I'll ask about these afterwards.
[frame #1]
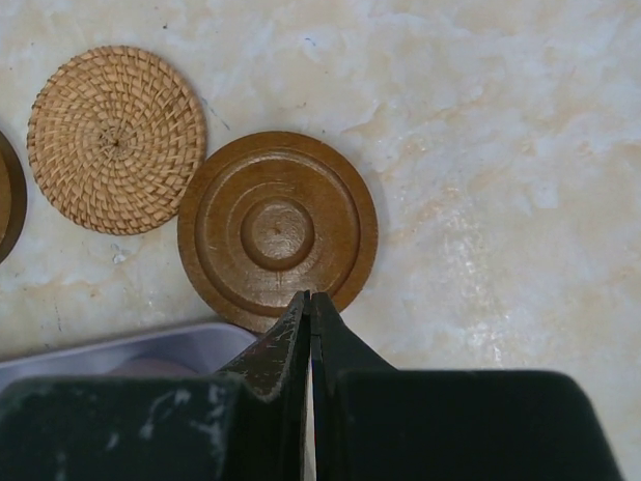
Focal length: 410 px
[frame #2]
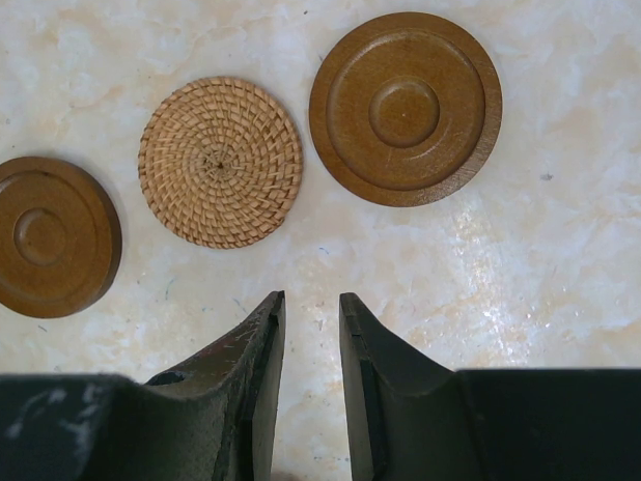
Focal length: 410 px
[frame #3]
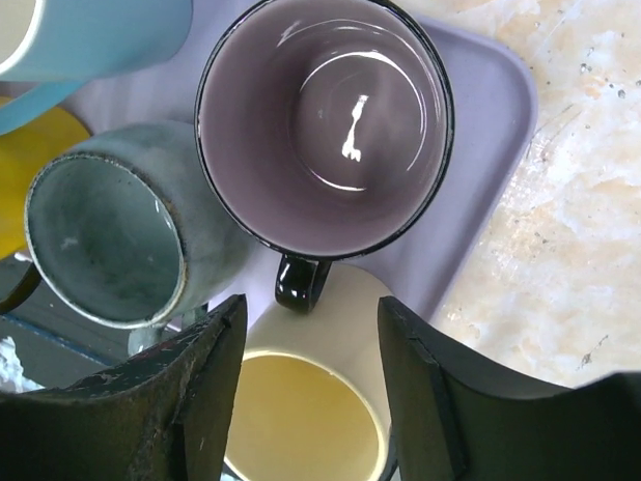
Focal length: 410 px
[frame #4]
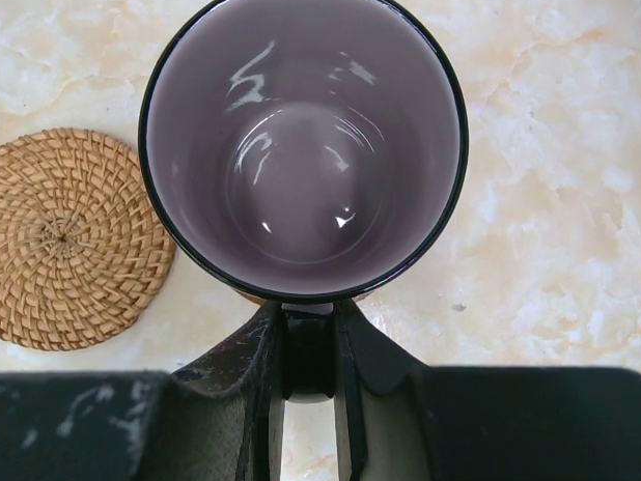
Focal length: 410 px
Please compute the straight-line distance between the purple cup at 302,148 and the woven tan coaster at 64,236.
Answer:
12.5 cm
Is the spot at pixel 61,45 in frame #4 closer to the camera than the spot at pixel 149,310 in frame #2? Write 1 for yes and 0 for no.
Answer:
1
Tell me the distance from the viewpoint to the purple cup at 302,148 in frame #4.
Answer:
15.8 cm
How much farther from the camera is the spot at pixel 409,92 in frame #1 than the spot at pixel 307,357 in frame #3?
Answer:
6.5 cm
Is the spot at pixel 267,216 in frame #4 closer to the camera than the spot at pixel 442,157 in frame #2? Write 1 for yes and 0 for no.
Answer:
1
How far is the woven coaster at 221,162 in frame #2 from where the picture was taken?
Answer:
25.4 cm
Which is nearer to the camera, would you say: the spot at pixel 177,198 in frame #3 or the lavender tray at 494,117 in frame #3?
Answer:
The spot at pixel 177,198 in frame #3
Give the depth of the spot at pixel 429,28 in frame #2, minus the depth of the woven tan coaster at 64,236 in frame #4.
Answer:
3.3 cm
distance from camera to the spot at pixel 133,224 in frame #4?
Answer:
19.5 cm
